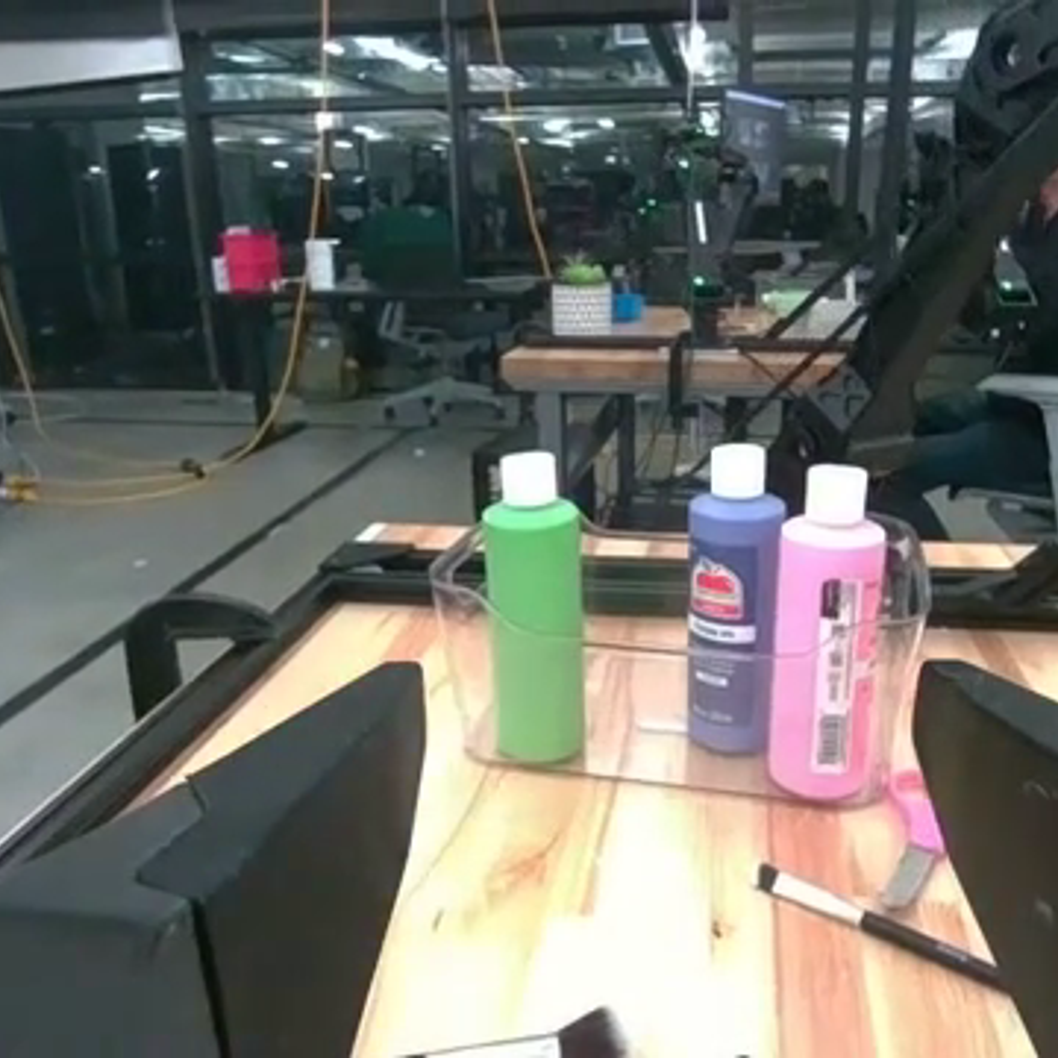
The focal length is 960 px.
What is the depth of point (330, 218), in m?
4.534
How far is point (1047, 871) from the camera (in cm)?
8.2
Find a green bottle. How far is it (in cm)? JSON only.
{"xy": [530, 524], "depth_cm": 46.6}
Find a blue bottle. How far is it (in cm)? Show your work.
Location: (742, 515)
Opposite edges: (737, 445), (737, 753)
Size in the image = 753 - 445 = 308 px
Actual size ≈ 15.7 cm
Depth = focal length · actual size / size in the image = 960 · 15.7 / 308 = 48.9 cm
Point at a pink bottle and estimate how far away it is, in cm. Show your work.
Location: (833, 553)
Opposite edges: (819, 797), (837, 466)
Size in the image = √((837 - 819)² + (797 - 466)²) = 331 px
Actual size ≈ 16.5 cm
Depth = focal length · actual size / size in the image = 960 · 16.5 / 331 = 47.9 cm
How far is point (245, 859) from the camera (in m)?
0.062
